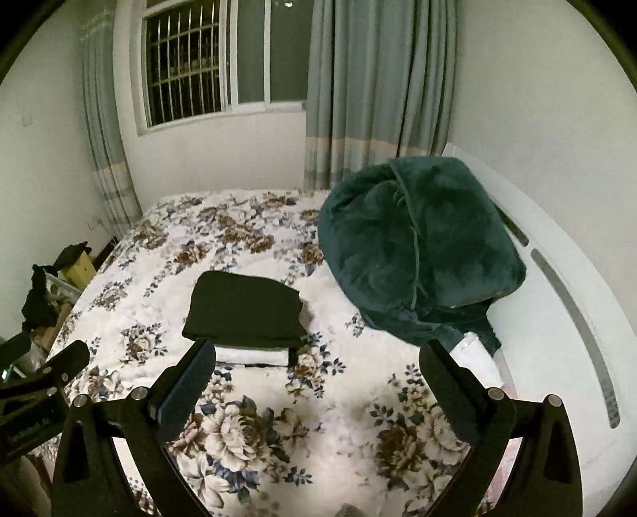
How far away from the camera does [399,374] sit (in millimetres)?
653

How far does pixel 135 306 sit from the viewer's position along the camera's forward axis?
0.74 meters

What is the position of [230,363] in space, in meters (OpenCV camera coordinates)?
(-0.258, 0.277, 0.656)

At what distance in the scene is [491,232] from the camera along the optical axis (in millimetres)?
678

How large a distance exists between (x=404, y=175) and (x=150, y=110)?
1.79 metres

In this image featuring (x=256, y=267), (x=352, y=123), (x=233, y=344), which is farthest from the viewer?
(x=352, y=123)

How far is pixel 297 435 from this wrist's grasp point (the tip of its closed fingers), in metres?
0.55

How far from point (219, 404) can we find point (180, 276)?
1.770 feet

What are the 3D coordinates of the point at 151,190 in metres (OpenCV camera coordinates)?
(-1.339, -0.642, 1.568)

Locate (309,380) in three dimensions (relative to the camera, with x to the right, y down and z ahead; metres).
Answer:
(-0.023, 0.311, 0.641)

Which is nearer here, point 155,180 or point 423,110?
point 423,110

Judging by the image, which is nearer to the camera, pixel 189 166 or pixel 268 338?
pixel 268 338

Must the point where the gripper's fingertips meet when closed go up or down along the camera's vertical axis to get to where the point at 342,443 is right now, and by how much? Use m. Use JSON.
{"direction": "down", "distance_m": 0.404}

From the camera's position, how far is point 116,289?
2.606 feet

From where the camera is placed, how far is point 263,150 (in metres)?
1.39

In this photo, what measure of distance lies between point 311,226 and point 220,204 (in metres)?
0.56

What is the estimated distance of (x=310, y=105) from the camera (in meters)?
1.14

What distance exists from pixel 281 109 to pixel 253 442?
159.1 centimetres

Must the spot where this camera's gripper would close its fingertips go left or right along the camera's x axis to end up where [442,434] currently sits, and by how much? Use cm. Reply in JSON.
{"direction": "right", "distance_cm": 34.6}

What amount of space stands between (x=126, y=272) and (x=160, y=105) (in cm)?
131.4

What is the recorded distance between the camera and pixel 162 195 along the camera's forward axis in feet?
5.26

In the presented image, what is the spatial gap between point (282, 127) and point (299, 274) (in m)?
0.97

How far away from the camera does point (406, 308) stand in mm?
753

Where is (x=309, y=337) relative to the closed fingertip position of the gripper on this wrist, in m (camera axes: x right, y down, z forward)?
(-0.025, 0.171, 0.608)

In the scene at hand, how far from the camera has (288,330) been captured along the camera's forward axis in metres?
0.64

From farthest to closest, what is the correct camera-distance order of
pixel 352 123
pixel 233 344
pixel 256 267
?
1. pixel 352 123
2. pixel 256 267
3. pixel 233 344

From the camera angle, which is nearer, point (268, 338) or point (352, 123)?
point (268, 338)
